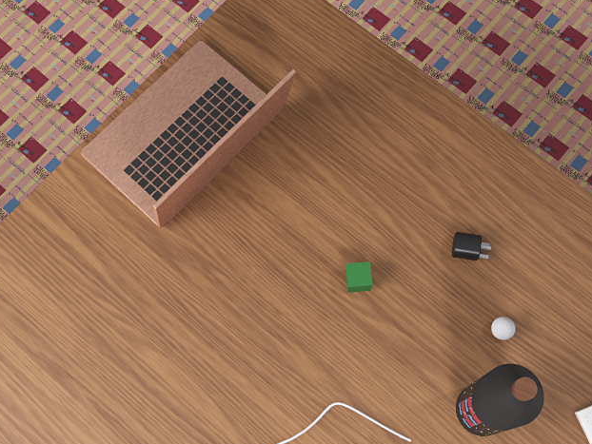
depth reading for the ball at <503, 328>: 1.38m
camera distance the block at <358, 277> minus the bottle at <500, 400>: 0.29m
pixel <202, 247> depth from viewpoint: 1.48m
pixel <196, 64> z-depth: 1.58m
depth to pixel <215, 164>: 1.42m
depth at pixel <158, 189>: 1.50m
